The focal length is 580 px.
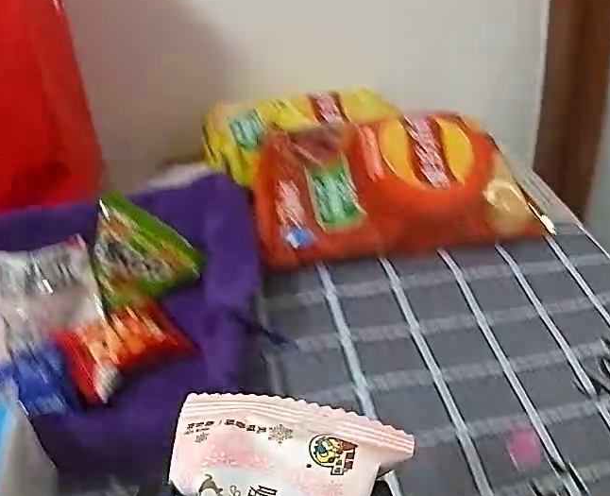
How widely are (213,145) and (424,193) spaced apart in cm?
17.9

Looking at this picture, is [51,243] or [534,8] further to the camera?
[534,8]

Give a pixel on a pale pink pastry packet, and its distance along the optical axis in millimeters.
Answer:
(282,453), 111 millimeters

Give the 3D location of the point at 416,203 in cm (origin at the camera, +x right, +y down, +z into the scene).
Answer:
(7.2, -3.0, 37.4)

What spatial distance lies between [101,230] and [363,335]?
16.2 cm

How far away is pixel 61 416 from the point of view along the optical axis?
241 millimetres

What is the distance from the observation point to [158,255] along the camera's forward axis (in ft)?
1.11

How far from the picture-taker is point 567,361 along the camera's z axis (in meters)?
0.30

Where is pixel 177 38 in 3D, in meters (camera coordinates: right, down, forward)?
(-0.110, -0.192, 0.494)

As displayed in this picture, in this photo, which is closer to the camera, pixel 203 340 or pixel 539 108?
pixel 203 340

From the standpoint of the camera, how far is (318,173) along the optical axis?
0.38 m

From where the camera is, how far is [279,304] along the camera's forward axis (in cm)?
34.9

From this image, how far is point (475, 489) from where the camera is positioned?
239mm

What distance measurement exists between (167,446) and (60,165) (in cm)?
26.4

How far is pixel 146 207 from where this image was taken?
403 mm

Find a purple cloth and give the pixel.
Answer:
(169, 401)

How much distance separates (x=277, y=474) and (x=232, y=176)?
34.4 centimetres

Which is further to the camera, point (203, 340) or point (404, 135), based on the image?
point (404, 135)

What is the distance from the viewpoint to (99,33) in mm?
475
